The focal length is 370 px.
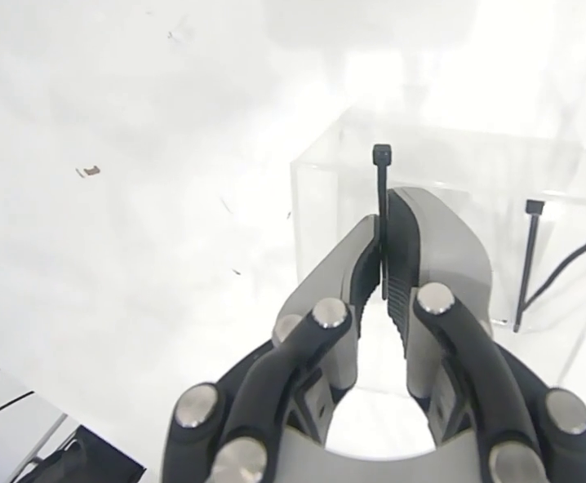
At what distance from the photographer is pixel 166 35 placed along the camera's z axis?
0.136 meters

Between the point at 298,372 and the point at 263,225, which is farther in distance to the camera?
the point at 263,225

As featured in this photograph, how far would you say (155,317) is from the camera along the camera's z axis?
0.766 ft

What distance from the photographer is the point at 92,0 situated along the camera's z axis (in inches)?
5.46

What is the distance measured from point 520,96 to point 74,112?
172 mm

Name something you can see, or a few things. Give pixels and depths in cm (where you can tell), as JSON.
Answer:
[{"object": "straight spare tie", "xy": [527, 266]}, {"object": "clear box", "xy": [316, 194]}, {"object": "black zip tie", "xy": [384, 197]}, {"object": "white table", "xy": [33, 12], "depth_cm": 14.9}]

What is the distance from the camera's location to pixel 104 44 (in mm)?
147

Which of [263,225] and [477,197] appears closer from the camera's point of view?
[477,197]

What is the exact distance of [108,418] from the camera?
0.323 m

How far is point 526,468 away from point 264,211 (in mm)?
129

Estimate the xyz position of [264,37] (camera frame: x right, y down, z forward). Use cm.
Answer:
(-0.9, -7.0, 12.4)

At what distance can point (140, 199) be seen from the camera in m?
0.184

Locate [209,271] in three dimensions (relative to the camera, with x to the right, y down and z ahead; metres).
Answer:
(-0.038, 0.014, 0.198)

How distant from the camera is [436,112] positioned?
0.379ft

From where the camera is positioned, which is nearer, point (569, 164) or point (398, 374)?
point (569, 164)

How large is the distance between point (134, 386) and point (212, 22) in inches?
9.50

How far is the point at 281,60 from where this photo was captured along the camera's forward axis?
12.6cm

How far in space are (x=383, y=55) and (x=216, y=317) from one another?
161 mm
